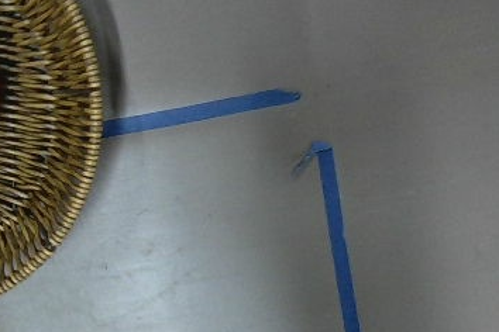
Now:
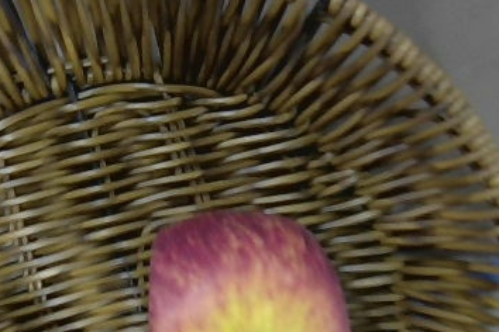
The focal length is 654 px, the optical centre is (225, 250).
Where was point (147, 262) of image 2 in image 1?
out of view
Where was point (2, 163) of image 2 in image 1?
out of view
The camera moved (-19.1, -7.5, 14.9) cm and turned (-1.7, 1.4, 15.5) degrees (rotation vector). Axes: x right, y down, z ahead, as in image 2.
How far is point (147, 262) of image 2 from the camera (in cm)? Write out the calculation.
Match in image 1: out of view, so can't triangulate
Estimated depth ~ 22.6 cm
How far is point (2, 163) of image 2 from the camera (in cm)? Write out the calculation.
Match in image 1: out of view, so can't triangulate
Estimated depth ~ 21.3 cm
